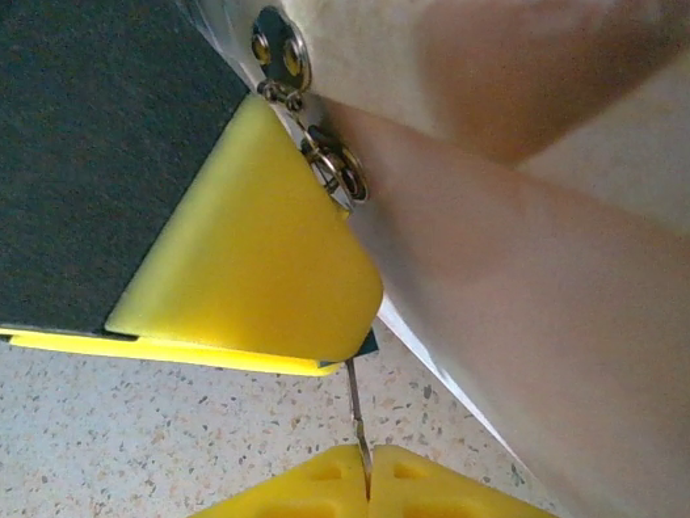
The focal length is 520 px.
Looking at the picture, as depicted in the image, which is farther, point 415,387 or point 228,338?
point 415,387

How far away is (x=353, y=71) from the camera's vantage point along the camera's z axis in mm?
69

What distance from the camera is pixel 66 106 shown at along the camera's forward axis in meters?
0.07

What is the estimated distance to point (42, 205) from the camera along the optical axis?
0.207ft

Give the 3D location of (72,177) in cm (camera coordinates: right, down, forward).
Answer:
(-3.3, -1.0, 6.4)

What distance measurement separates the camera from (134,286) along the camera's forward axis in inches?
2.51

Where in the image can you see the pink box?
(569, 358)

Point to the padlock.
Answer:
[350, 173]

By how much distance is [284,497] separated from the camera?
7.1cm

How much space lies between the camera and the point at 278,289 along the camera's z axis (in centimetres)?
7.3

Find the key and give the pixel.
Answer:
(357,416)

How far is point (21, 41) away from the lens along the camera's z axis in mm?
65

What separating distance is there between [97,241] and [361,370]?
5.64 inches

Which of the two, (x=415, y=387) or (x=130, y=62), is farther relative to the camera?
(x=415, y=387)

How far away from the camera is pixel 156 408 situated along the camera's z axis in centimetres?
22.4

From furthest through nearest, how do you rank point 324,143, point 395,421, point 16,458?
point 16,458 > point 395,421 > point 324,143

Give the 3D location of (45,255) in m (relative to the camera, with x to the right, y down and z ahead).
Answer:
(-0.036, 0.000, 0.062)

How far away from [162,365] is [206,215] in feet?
0.63

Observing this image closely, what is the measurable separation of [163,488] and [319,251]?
0.17 meters

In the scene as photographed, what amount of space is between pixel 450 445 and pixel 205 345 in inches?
4.83
